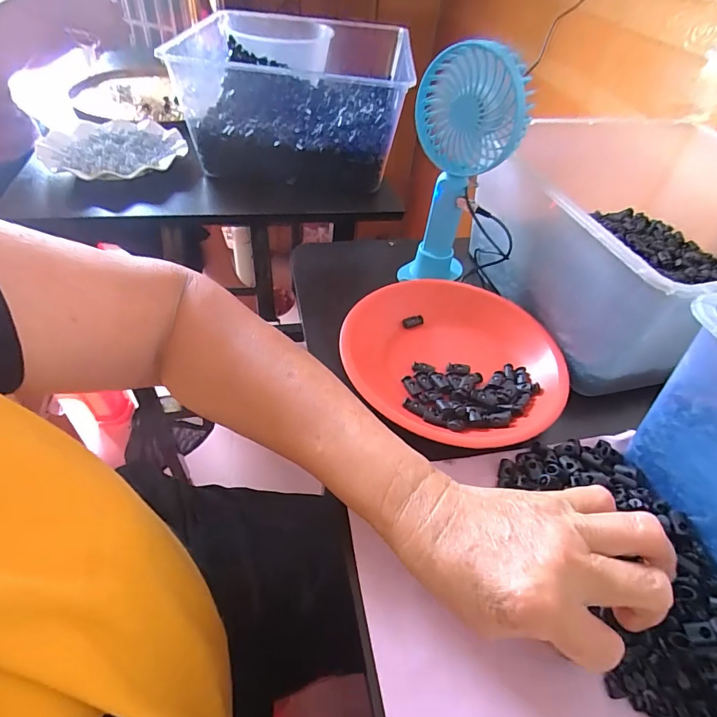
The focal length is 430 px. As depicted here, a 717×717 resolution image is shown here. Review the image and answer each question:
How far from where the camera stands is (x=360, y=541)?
0.278 meters

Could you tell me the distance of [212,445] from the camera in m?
1.036

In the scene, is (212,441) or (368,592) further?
(212,441)

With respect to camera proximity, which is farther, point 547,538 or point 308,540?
point 308,540

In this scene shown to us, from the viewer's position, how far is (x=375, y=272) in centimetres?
51.4

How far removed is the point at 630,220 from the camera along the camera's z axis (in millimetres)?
558

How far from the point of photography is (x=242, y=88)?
0.699 m

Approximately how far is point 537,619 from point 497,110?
1.190 ft

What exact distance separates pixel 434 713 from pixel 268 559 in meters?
0.208

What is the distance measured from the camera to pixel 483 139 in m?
0.378

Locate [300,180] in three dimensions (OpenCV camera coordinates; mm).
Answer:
(-80, -245, 597)

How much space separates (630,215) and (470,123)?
0.317 meters

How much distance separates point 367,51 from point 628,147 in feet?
1.551

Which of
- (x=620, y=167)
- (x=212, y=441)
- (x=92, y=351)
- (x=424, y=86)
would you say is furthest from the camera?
(x=212, y=441)

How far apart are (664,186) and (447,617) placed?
568mm

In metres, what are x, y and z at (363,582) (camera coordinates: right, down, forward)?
(0.003, 0.137, 0.267)

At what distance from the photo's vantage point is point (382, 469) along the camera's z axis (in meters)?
0.255

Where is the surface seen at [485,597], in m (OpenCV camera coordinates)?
(0.063, 0.118, 0.215)

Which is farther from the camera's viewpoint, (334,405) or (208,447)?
(208,447)

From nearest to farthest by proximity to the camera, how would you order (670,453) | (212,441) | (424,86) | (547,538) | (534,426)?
1. (547,538)
2. (670,453)
3. (534,426)
4. (424,86)
5. (212,441)

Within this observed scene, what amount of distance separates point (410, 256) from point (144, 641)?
1.440 feet

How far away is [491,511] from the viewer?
24.3 cm

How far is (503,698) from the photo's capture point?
236 mm
